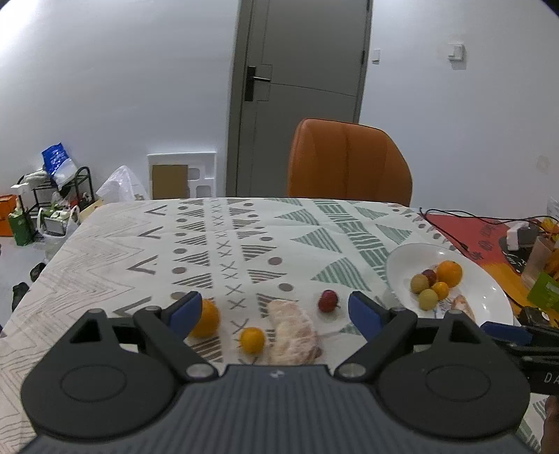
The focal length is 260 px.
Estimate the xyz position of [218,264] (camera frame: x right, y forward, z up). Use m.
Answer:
(-0.074, 0.326, -0.041)

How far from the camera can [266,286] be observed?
30.1cm

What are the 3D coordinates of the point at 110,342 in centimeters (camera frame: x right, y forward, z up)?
(-5.2, 6.4, -3.4)

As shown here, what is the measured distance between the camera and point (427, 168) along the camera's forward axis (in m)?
1.078

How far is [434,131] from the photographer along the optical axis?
99.2 cm

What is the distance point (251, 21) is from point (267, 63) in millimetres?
313

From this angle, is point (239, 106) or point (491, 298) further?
point (239, 106)

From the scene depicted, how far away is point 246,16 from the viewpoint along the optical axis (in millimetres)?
1174

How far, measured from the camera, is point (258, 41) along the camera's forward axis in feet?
4.195

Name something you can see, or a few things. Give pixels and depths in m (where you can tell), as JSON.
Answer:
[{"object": "small red fruit", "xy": [328, 301], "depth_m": 0.271}, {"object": "big orange", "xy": [206, 319]}, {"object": "white plate", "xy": [489, 297], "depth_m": 0.274}, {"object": "patterned cloth", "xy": [115, 258], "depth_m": 0.310}, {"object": "orange chair", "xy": [346, 160], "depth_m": 0.814}]

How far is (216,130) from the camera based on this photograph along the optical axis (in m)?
1.526

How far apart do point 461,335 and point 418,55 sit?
1.474m

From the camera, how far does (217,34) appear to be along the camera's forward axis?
120.7 cm

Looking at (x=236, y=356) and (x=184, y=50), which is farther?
(x=184, y=50)

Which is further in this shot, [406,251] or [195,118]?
[195,118]

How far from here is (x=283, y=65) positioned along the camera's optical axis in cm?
138.9

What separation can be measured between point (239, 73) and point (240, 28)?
31.0 centimetres

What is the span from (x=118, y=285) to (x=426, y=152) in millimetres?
1308
